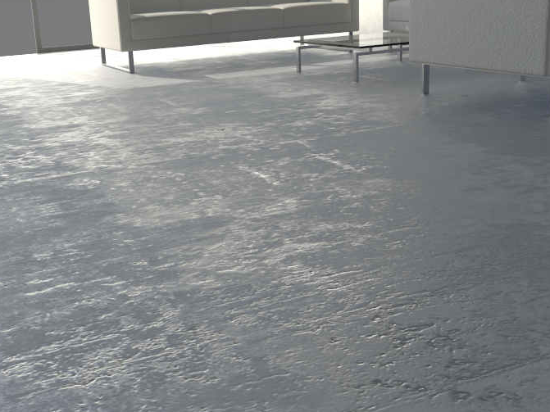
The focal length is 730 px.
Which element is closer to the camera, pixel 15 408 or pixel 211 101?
pixel 15 408

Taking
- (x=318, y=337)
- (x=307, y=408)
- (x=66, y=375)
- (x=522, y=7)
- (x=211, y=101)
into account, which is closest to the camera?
(x=307, y=408)

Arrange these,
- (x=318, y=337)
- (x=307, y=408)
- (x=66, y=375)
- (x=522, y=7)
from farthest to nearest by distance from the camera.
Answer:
(x=522, y=7) → (x=318, y=337) → (x=66, y=375) → (x=307, y=408)

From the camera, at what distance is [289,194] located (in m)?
1.92

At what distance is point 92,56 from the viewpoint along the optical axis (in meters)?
6.35

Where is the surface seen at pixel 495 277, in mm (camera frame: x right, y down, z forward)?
(399, 129, 1363)

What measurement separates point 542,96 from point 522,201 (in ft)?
5.31

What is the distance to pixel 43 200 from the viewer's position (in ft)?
6.39

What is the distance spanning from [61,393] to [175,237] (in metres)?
0.64

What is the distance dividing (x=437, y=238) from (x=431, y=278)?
0.22m

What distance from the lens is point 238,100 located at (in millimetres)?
3505

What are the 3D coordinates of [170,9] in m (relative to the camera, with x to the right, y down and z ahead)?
(-0.79, -1.50, 5.44)

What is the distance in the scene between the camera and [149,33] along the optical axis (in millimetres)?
4796

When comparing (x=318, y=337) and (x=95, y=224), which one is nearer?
(x=318, y=337)

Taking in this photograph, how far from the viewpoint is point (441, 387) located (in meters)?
1.01

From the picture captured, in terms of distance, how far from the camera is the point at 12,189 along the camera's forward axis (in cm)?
207

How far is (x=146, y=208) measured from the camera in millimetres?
1843

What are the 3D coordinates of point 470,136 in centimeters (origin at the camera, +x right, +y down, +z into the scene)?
(66, -24, 252)

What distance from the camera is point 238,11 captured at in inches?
199

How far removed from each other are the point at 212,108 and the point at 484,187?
165 centimetres

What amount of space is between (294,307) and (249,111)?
6.60 feet

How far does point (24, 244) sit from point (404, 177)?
3.39ft

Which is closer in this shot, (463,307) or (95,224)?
(463,307)
